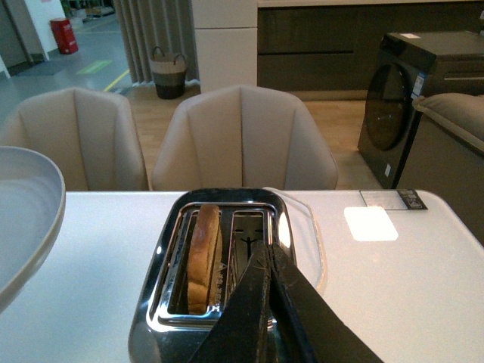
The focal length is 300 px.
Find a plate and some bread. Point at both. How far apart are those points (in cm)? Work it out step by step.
Plate: pixel (32, 187), depth ≈ 23.2 cm
Bread: pixel (206, 236), depth ≈ 30.3 cm
Difference across the image ≈ 13.6 cm
Depth difference = 30.3 - 23.2 = 7.1 cm
Total distance = √(difference across the image² + depth difference²) = √(13.6² + 7.1²) = 15.3 cm
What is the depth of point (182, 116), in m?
0.834
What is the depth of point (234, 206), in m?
0.393
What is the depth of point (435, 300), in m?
0.495
